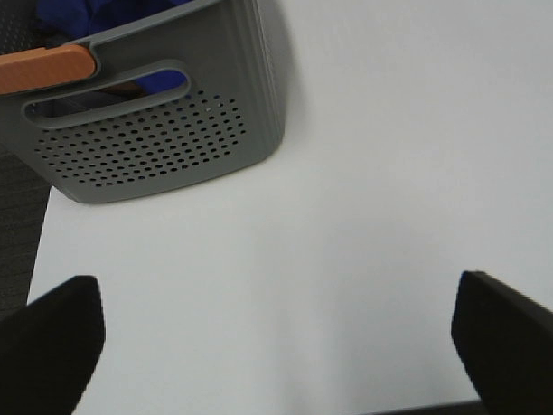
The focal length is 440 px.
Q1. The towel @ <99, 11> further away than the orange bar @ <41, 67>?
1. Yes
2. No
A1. 1

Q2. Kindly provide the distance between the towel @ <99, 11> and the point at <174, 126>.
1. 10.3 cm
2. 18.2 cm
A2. 2

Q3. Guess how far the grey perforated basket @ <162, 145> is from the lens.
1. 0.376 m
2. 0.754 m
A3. 1

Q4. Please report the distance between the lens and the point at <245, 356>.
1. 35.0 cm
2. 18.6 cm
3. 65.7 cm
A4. 1

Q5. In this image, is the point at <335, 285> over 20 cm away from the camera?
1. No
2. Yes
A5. 2

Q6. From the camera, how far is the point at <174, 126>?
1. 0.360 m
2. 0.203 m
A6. 1

